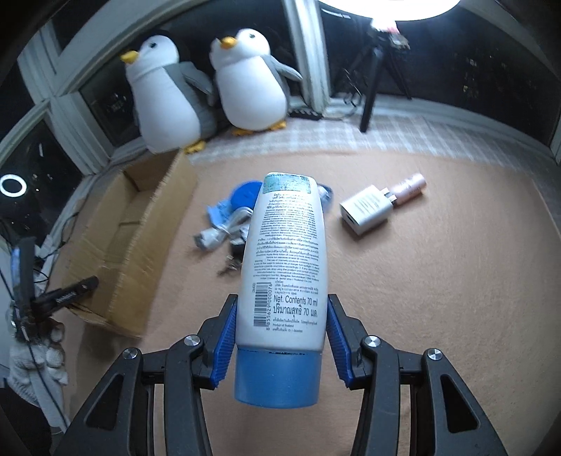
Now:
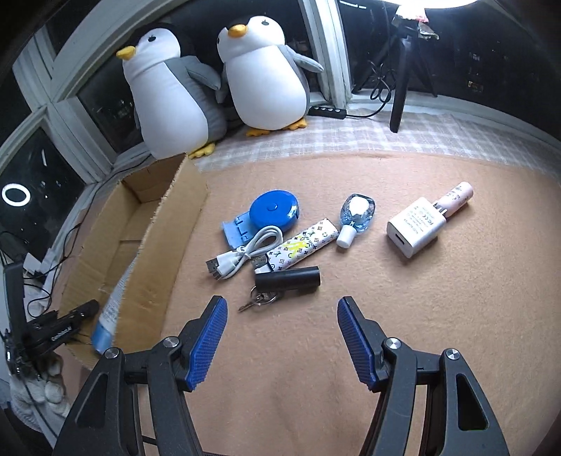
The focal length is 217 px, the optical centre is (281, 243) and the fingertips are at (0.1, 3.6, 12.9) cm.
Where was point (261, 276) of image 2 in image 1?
[236, 247]
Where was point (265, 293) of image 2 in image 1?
[239, 260]
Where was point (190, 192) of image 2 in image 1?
[183, 181]
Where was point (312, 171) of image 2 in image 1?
[284, 165]
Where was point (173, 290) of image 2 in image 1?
[165, 263]
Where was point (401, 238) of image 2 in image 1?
[351, 219]
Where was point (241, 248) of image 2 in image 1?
[221, 225]
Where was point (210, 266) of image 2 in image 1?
[196, 240]
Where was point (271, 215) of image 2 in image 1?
[248, 201]
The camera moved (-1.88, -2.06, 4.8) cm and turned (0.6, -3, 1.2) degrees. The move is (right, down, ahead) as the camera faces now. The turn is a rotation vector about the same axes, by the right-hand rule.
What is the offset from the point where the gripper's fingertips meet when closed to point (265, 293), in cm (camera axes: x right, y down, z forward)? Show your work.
In image 1: (239, 260)
Lens distortion: small
Corrected for the turn = (239, 260) rotated by (-0.6, 3, -1.2) degrees = (251, 263)
Disparity in y = 263 − 293 = -30 px
Pixels from centre = 263 − 243 = 20 px
Depth = (focal length × move down − pixels from centre × move ahead) ÷ disparity = (217 × (-2.06) − 20 × 4.8) ÷ (-30) = (-447.02 − 96) ÷ (-30) = -543.02 ÷ (-30) = 18.1 cm
Right of the camera = (x − centre x) × depth ÷ focal length = (265 − 281) × 18.1 ÷ 217 = -1.3 cm
Down from the camera = (y − centre y) × depth ÷ focal length = (293 − 243) × 18.1 ÷ 217 = 4.2 cm
Offset = (right, down, depth) − fingertips = (-1.3, 4.2, 18.1) − (0.1, 3.6, 12.9) = (-1.4, 0.6, 5.2) cm
Between the fingers? no
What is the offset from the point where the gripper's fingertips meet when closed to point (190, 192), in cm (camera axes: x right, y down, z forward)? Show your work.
In image 1: (183, 181)
Lens distortion: too large to triangulate
Depth ≈ 23.4 cm
Right of the camera ≈ -10.7 cm
Down from the camera ≈ -6.0 cm
Offset = (right, down, depth) − fingertips = (-10.7, -6.0, 23.4) − (0.1, 3.6, 12.9) = (-10.8, -9.6, 10.5) cm
Between the fingers? no
